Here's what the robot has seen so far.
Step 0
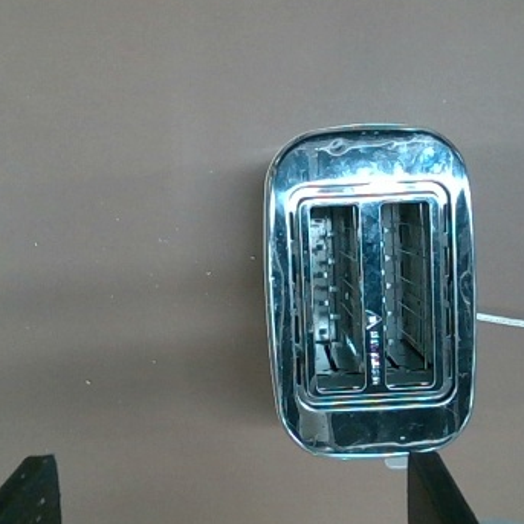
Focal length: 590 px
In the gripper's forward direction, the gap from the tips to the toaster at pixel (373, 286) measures 27 cm.
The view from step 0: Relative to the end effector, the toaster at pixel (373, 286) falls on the right.
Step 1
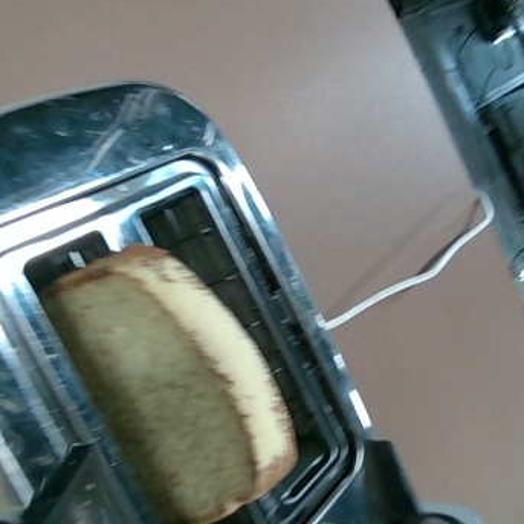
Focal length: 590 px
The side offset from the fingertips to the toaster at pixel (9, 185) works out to 8 cm left.
